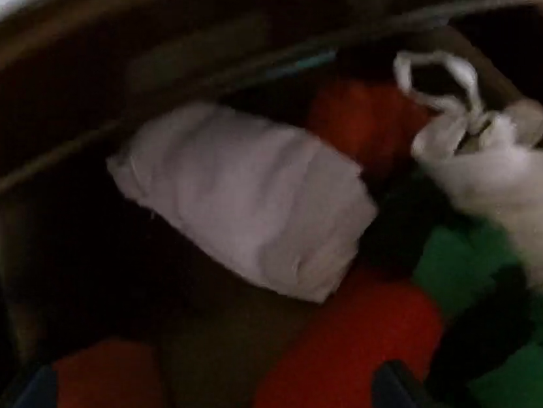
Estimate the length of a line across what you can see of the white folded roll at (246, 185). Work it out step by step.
Physical span: about 8.0 cm
Opposite edges: (204, 252), (285, 124)
Span in pixels = sqrt((285 - 204)^2 + (252 - 124)^2) = 151 px
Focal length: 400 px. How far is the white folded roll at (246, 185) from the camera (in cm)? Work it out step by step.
Depth = focal length * physical span / span in pixels = 400 * 8.0 / 151 = 21.2 cm
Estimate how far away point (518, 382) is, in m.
0.123
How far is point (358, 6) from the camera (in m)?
0.111
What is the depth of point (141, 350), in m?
0.194
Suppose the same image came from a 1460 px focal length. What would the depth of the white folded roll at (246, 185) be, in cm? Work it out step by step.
Depth = focal length * physical span / span in pixels = 1460 * 8.0 / 151 = 77.4 cm
